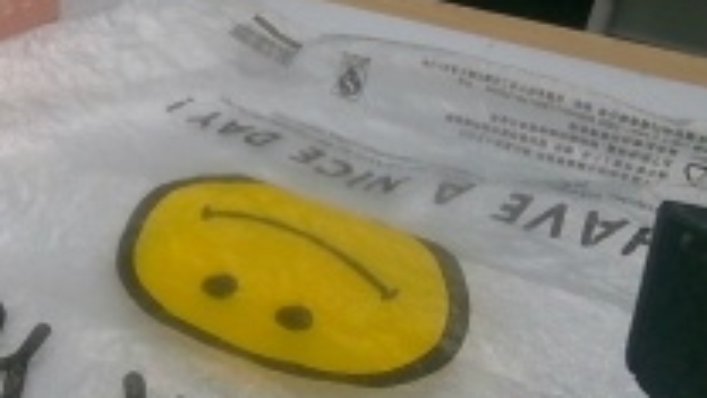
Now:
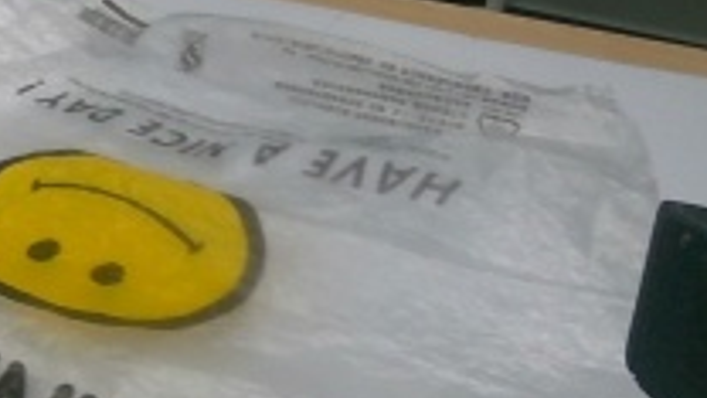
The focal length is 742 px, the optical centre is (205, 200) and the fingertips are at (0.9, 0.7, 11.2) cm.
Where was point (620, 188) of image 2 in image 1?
out of view
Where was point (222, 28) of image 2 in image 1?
[387, 53]
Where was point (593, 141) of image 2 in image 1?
out of view
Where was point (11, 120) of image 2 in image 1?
[164, 139]
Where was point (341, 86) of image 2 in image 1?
[523, 123]
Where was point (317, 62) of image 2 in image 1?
[497, 96]
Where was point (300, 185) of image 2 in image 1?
[489, 230]
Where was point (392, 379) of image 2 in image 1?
out of view
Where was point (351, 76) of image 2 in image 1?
[537, 113]
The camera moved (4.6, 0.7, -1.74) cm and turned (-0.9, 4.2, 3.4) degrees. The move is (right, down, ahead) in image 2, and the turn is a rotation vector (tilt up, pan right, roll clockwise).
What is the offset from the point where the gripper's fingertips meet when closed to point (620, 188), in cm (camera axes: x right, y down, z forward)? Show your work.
Match in image 1: out of view, so can't triangulate
Depth ~ 25.8 cm
Right of the camera = (x - centre x) * depth / focal length = (620 - 205) * 25.8 / 742 = 14.4 cm
Down from the camera = (y - centre y) * depth / focal length = (188 - 200) * 25.8 / 742 = -0.4 cm
Offset = (right, down, depth) - fingertips = (14.4, -0.4, 25.8) - (0.9, 0.7, 11.2) = (13.5, -1.1, 14.6) cm
If I closed now, would that point be between the fingertips? no
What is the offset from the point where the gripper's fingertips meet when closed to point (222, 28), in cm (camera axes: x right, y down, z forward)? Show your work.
Match in image 1: (387, 53)
Lens distortion: small
Corrected for the turn = (387, 53) rotated by (0.9, -4.2, -3.4) degrees = (322, 34)
Shift in x = 322 - 222 = 100 px
Pixels from centre = 322 - 205 = 117 px
Depth = (focal length * move right - pixels from centre * move ahead) / shift = (742 * 4.6 - 117 * (-1.74)) / 100 = (3413.2 - (-203.58)) / 100 = 3616.78 / 100 = 36.2 cm
Right of the camera = (x - centre x) * depth / focal length = (222 - 205) * 36.2 / 742 = 0.8 cm
Down from the camera = (y - centre y) * depth / focal length = (28 - 200) * 36.2 / 742 = -8.4 cm
Offset = (right, down, depth) - fingertips = (0.8, -8.4, 36.2) - (0.9, 0.7, 11.2) = (-0.1, -9.1, 25.0) cm
If I closed now, would that point be between the fingertips? no
